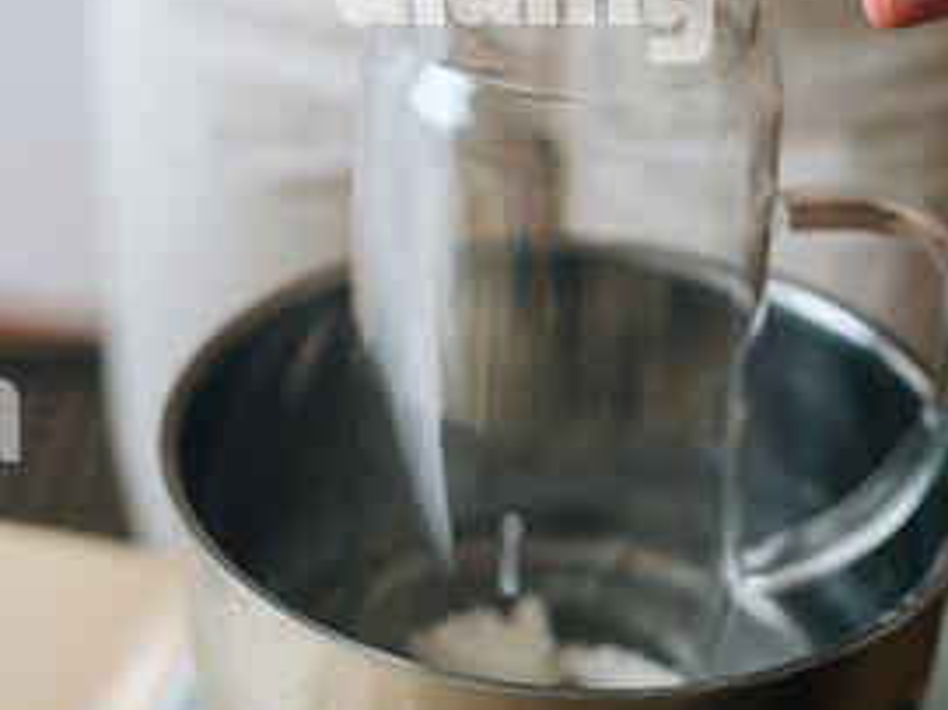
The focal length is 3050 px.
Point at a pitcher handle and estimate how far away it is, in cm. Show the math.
Position in the image: (914, 442)
Endpoints: (844, 568), (914, 208)
Apparent size = √((914 - 844)² + (568 - 208)²) = 367 px
Physical size ≈ 8.2 cm
Distance from the camera = focal length · physical size / apparent size = 3050 · 8.2 / 367 = 68.1 cm
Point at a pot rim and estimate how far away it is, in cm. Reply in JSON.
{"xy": [554, 694], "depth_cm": 57.6}
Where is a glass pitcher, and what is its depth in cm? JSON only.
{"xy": [585, 295], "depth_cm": 71.7}
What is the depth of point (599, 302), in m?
0.72
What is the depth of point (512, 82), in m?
0.68
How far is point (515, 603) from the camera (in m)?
0.70
